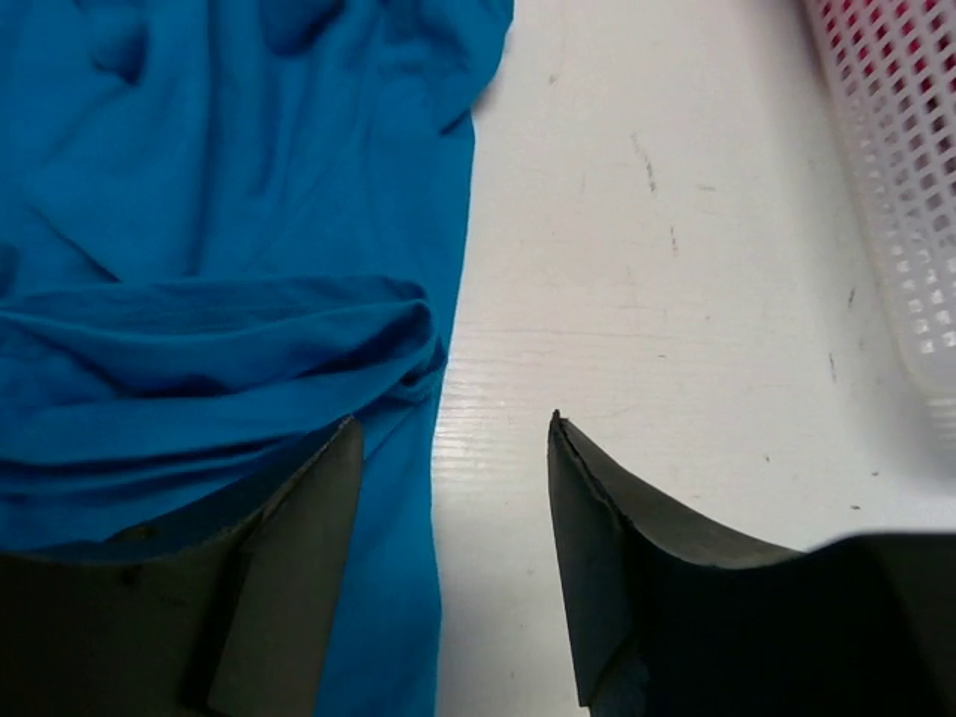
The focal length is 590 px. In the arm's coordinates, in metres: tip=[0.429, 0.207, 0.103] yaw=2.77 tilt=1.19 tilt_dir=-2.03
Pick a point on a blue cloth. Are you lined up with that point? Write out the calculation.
Blue cloth: pixel (233, 175)
Going straight down, the gripper lands at: (420, 464)
Gap right in the image ≈ -0.074 m
Gap up in the image ≈ 0.102 m
Image right, in the arm's axes = (cos(yaw), sin(yaw)) = (cos(2.77), sin(2.77)) = (-0.932, 0.363)
Image up, in the arm's axes = (-sin(yaw), cos(yaw)) = (-0.363, -0.932)
Move = gap right × image right + gap up × image up = -0.074 × (-0.932, 0.363) + 0.102 × (-0.363, -0.932) = (0.032, -0.122) m
Target = tip + move = (0.429, 0.207) + (0.032, -0.122) = (0.461, 0.085) m
Length of the move = √(0.032² + (-0.122)²) = 0.126 m
Lined up (within 0.02 m)? 0.126 ≥ 0.02, so no
